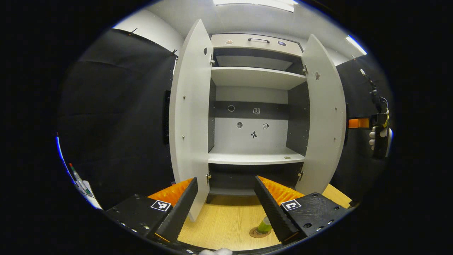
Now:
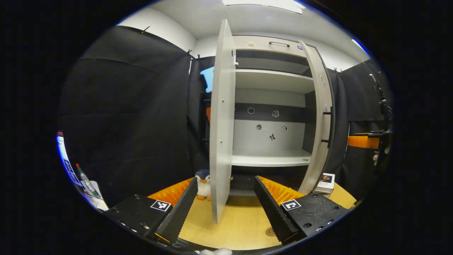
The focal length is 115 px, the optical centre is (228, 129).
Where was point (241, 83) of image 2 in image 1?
[220, 80]
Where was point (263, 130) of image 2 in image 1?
[243, 128]
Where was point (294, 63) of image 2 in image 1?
[276, 59]
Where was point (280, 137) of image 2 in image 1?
[262, 134]
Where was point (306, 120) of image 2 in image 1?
[288, 117]
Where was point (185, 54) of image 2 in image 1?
[170, 54]
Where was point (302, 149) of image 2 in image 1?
[285, 147]
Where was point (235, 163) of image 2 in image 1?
[214, 161]
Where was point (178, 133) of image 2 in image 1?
[162, 132]
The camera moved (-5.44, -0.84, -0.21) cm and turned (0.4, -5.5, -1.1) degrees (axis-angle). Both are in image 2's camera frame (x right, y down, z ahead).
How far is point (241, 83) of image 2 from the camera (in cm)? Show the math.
In image 1: (220, 80)
Lens distortion: too large to triangulate
Depth by eye: about 55.6 cm
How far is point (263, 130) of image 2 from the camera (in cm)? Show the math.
In image 1: (243, 128)
Lens distortion: small
Corrected for the turn = (243, 128) rotated by (-0.4, 5.5, 1.1) degrees = (254, 129)
Disparity in x = 254 - 263 = -9 px, too small to triangulate
Depth by eye: about 66.9 cm
